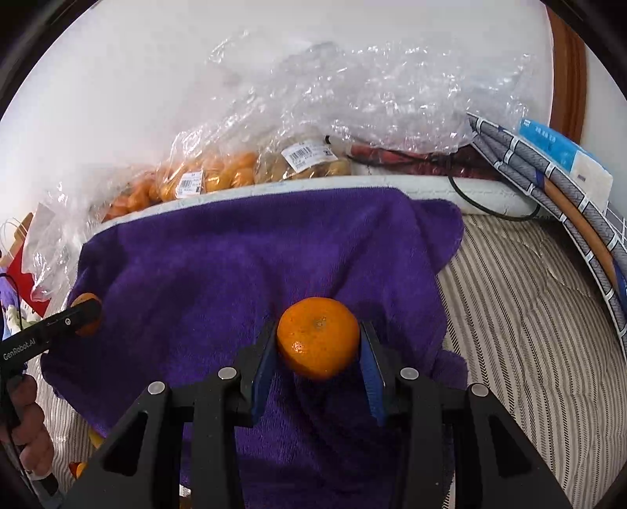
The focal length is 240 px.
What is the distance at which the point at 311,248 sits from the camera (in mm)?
181

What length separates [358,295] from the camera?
15.0 centimetres

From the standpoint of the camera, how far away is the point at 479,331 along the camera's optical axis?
12.8 cm

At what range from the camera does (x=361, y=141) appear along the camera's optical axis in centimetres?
21.5

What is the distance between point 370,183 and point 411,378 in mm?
161

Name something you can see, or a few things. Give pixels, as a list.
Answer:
- blue-white box (564, 157)

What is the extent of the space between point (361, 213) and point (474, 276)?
0.101 metres

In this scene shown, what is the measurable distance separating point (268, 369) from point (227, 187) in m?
0.227

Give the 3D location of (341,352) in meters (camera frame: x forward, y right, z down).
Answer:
(0.100, 0.010, 0.037)

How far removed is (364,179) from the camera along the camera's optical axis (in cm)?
19.8

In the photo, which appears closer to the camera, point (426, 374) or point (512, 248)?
point (426, 374)

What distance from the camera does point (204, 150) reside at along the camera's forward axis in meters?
0.286

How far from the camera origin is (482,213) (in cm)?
19.2

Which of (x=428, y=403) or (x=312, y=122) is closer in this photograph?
(x=428, y=403)

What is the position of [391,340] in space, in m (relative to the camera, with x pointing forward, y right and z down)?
(0.124, 0.040, 0.041)

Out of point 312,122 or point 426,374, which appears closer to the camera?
point 426,374

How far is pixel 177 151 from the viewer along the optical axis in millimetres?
291

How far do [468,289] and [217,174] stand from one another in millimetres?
283
